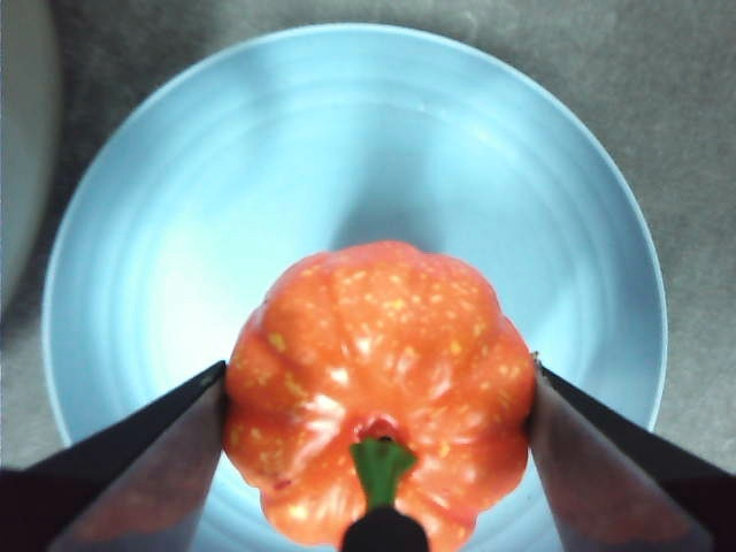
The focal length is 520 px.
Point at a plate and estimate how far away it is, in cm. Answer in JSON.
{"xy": [345, 138], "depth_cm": 18.7}
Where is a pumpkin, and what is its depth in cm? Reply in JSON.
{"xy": [378, 380], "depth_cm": 10.3}
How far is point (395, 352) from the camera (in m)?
0.10
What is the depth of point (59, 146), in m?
0.17
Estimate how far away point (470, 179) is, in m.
0.19
